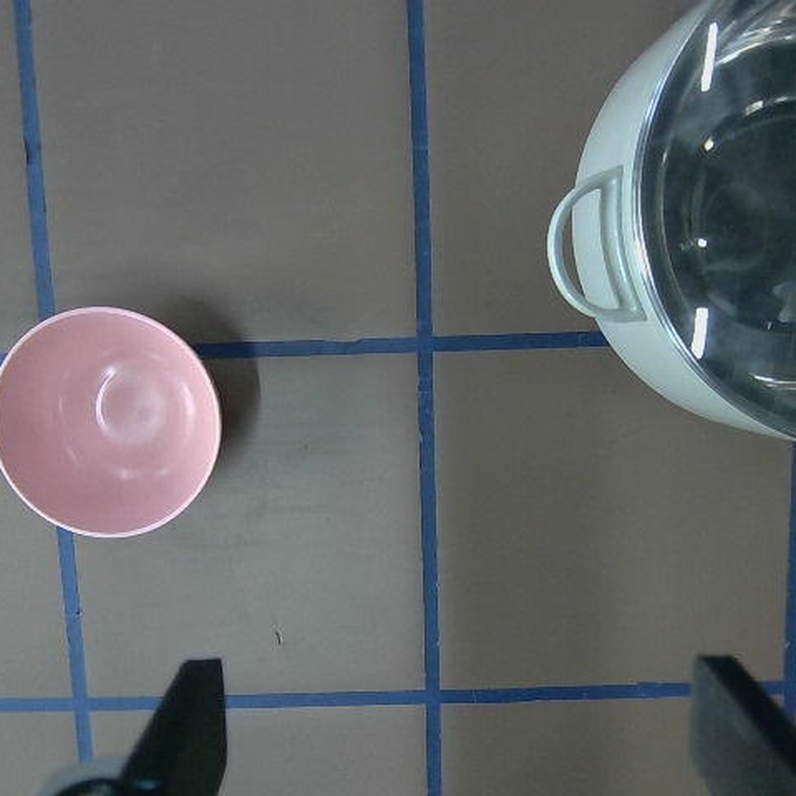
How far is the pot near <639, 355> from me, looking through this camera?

41.8 centimetres

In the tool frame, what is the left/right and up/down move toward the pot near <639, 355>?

12.1 centimetres to the right, then 5.4 centimetres up

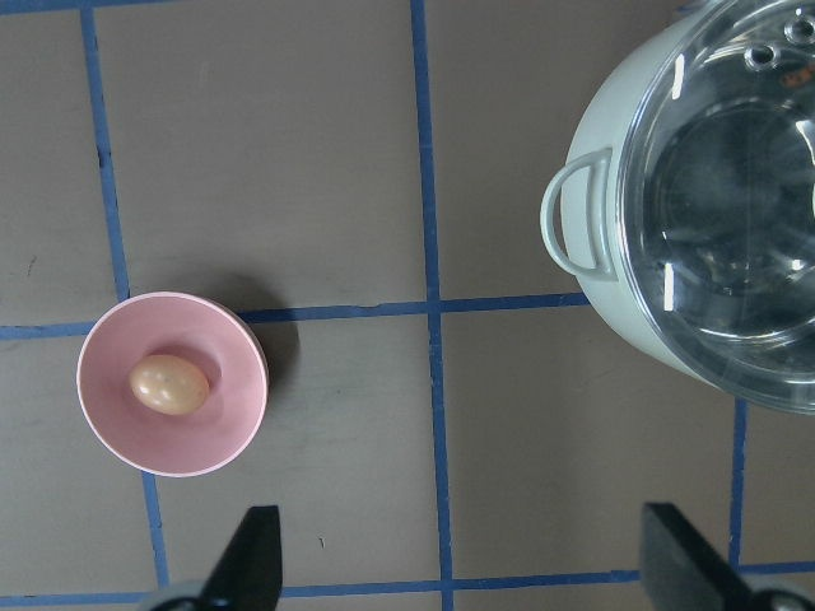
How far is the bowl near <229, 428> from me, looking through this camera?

44.9 centimetres

